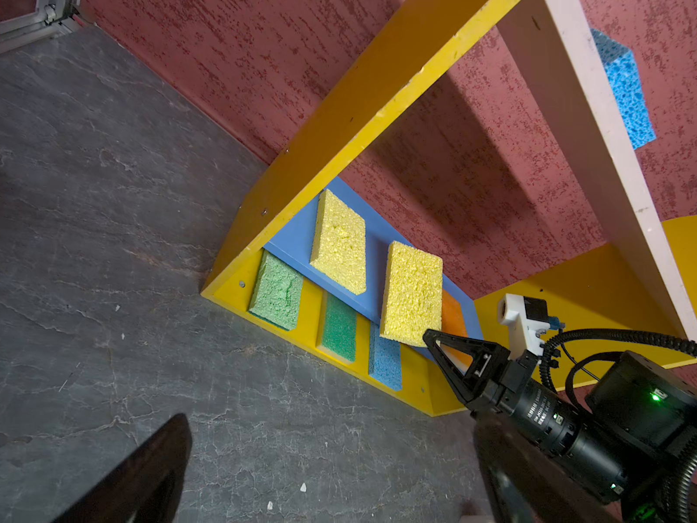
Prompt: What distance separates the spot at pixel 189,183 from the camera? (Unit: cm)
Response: About 42.9 cm.

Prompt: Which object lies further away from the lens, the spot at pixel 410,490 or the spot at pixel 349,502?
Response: The spot at pixel 410,490.

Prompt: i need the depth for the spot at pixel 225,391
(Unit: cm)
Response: About 34.0 cm.

